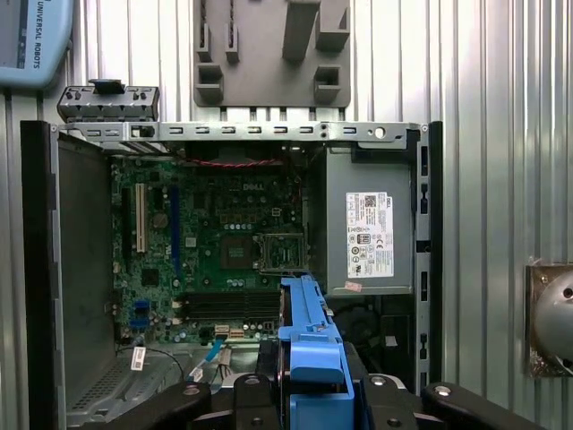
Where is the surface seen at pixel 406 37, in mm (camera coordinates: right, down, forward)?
(164, -251, 482)

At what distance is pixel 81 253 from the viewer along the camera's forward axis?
37.4 centimetres

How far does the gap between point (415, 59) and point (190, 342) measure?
0.487 m

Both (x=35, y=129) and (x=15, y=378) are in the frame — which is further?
(x=15, y=378)

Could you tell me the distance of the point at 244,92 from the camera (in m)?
0.465

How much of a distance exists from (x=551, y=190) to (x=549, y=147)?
61 mm

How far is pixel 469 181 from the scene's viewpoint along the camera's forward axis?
1.609 ft

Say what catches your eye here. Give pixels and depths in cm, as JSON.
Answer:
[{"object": "motherboard", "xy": [225, 243], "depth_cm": 45.5}, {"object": "blue carrier", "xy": [309, 344], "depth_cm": 12.5}]

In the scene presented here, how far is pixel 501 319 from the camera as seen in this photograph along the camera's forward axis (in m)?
0.497

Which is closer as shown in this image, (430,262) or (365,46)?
(430,262)

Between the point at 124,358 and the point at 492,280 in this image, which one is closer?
the point at 124,358

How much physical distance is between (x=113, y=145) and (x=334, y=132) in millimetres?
208

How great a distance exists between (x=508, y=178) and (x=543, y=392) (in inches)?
12.26

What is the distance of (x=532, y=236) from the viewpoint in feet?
1.629

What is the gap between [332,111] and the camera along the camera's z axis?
47.8cm

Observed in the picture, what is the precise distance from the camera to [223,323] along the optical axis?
0.456m

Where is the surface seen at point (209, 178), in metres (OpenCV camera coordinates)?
(-0.099, -0.052, 0.452)

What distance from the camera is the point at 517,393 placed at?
1.642 feet
